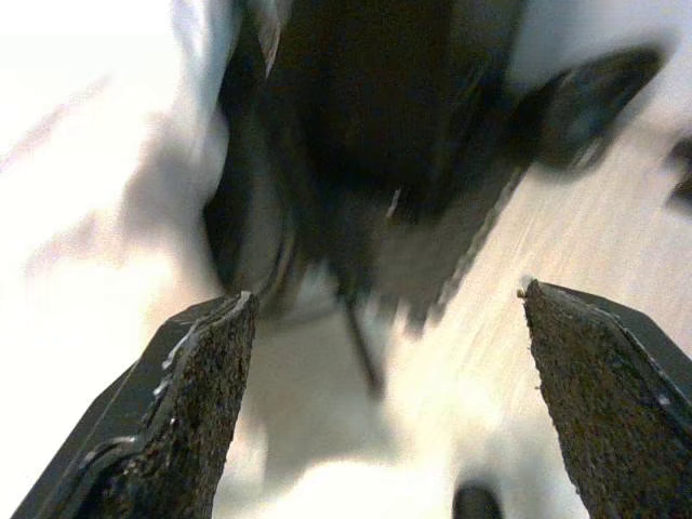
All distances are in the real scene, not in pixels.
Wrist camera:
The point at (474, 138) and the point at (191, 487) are 89.5 cm apart.
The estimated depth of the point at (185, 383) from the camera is 6.6 cm.
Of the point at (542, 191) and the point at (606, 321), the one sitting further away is the point at (542, 191).
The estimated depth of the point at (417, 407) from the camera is 77.0 cm.
